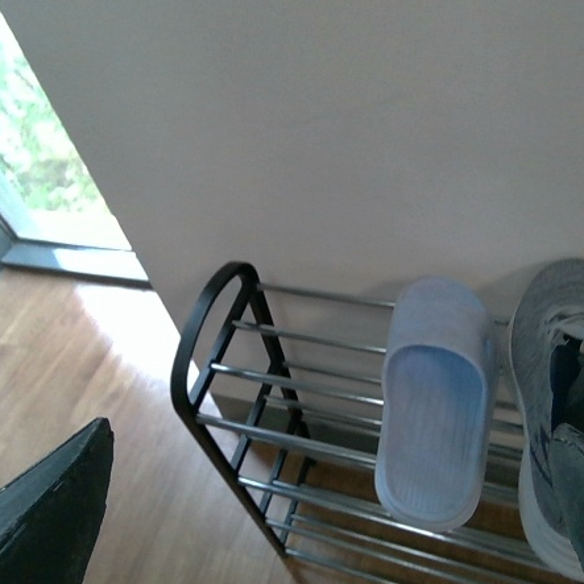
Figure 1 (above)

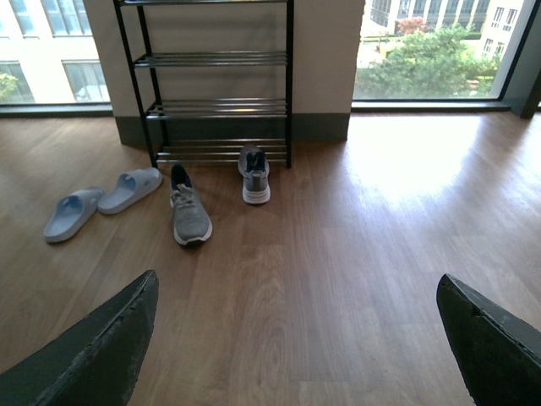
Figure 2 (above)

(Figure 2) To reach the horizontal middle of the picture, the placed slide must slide right.
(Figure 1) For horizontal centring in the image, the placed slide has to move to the left.
